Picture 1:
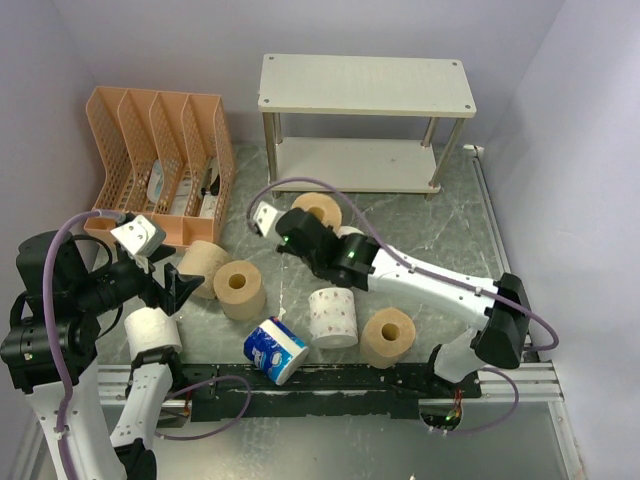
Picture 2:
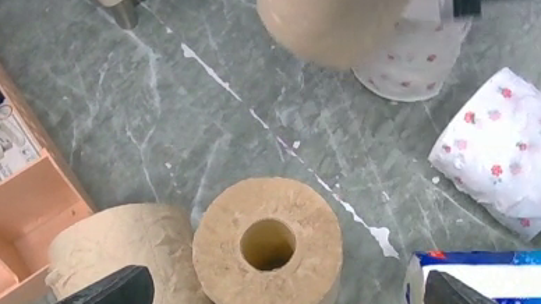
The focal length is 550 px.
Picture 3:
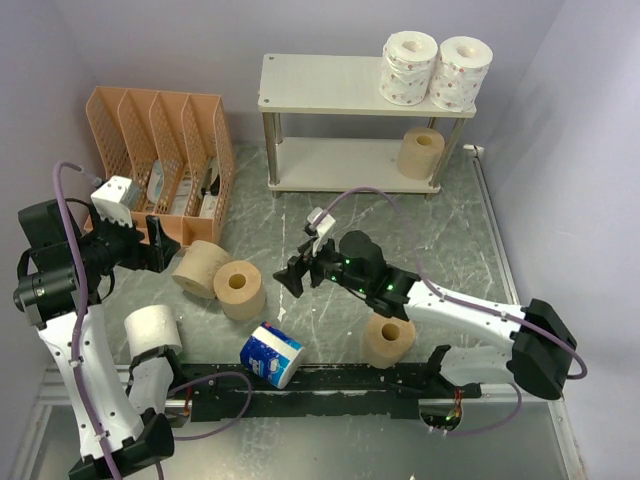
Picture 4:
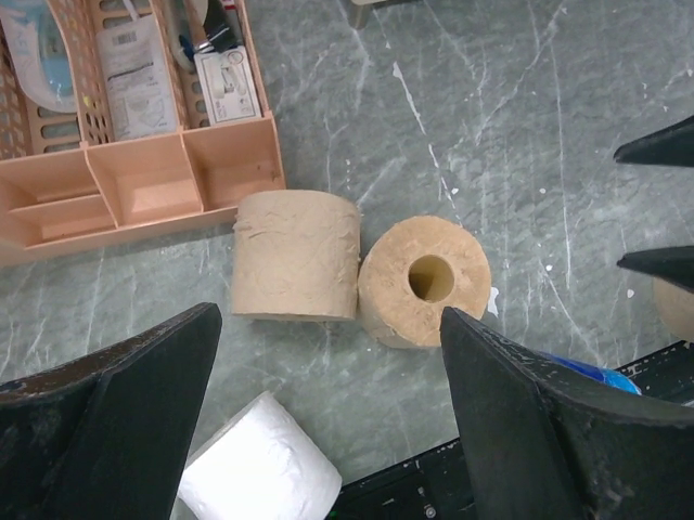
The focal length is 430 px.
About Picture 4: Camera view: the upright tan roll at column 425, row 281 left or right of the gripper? Horizontally, the upright tan roll at column 425, row 281 is offset from the gripper to the right.
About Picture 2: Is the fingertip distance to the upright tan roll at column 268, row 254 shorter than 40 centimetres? yes
